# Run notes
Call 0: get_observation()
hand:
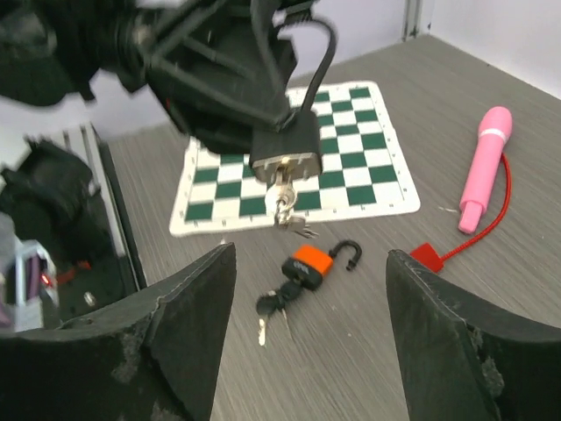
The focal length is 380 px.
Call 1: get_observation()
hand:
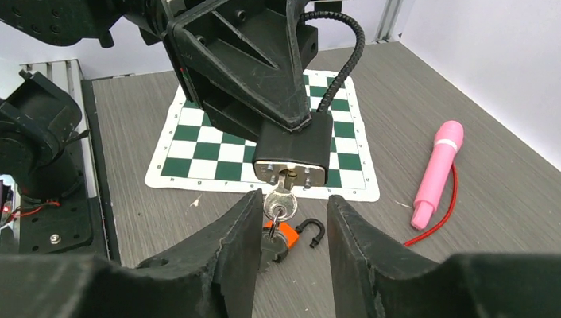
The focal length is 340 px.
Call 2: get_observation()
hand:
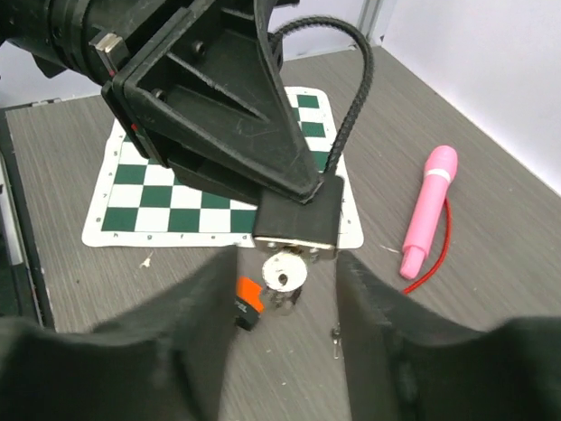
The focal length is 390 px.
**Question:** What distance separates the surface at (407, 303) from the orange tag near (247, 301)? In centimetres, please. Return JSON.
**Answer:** {"result_cm": 32.3}

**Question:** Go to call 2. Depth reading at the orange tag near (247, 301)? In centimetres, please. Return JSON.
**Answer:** {"result_cm": 40.0}

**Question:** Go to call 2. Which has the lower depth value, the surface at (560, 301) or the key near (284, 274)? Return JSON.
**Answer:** {"result": "key near (284, 274)"}

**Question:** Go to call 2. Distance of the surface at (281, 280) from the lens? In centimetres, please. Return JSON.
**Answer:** {"result_cm": 15.1}

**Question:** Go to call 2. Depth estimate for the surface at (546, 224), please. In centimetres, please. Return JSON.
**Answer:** {"result_cm": 55.7}

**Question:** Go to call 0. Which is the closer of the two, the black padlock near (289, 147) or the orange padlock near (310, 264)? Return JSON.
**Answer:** {"result": "black padlock"}

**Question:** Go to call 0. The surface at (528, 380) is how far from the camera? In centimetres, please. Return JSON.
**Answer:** {"result_cm": 5.0}

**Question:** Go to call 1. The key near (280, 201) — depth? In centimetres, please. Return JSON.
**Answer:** {"result_cm": 15.0}

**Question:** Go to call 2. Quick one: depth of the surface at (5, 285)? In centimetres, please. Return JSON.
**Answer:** {"result_cm": 39.2}

